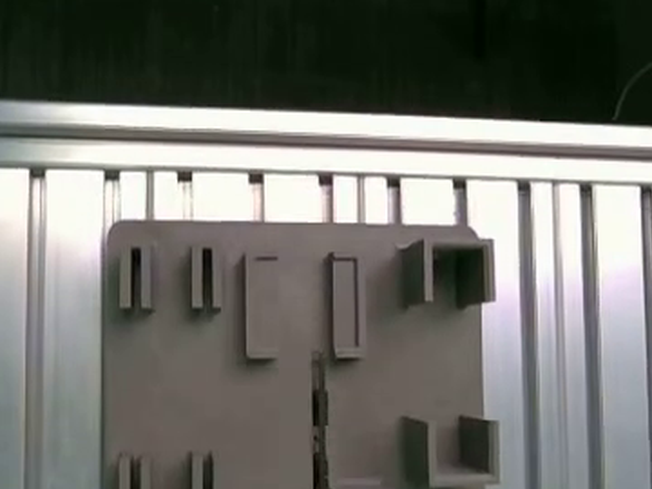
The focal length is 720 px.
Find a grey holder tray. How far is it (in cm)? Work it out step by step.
Location: (220, 308)
Edge pixels: (106, 435), (496, 438)
Span in the image = √((496 - 106)² + (438 - 435)²) = 390 px
True span ≈ 20.2 cm
Depth = focal length · true span / span in the image = 720 · 20.2 / 390 = 37.3 cm
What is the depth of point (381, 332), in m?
0.398
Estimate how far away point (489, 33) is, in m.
1.310
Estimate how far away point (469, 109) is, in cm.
129.3
